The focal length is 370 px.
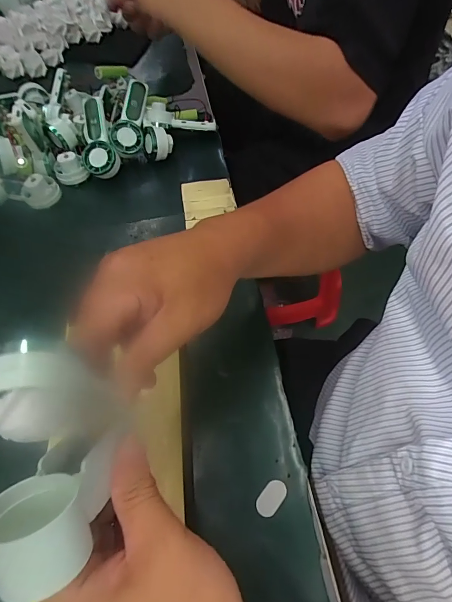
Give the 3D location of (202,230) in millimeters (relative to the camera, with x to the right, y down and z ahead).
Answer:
(-16, -46, 243)

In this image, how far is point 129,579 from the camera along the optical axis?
0.163 metres

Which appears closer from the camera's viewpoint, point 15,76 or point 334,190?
point 334,190

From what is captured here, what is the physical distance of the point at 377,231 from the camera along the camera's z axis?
13.46 inches

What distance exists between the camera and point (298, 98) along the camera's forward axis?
0.427m

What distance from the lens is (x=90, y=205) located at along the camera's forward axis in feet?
1.411

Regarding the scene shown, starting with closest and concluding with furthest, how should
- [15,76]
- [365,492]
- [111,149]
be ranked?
[365,492], [111,149], [15,76]

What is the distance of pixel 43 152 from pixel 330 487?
1.508 feet

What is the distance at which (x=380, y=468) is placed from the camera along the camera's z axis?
27.7 cm

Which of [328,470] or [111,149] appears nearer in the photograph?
[328,470]

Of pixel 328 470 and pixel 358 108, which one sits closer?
pixel 328 470

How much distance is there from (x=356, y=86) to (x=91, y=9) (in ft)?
1.681

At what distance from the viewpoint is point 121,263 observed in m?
0.203

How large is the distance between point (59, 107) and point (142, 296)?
15.74 inches

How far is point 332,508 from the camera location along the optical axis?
314 millimetres

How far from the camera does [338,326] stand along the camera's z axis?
1.131 meters

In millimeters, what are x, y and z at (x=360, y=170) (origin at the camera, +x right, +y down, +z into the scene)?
(120, -116, 331)

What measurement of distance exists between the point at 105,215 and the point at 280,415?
0.294 metres

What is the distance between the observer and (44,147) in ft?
1.397

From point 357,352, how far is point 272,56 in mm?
320

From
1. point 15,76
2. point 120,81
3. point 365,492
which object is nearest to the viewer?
point 365,492

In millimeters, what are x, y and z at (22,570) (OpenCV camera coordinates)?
(-83, 110, 152)
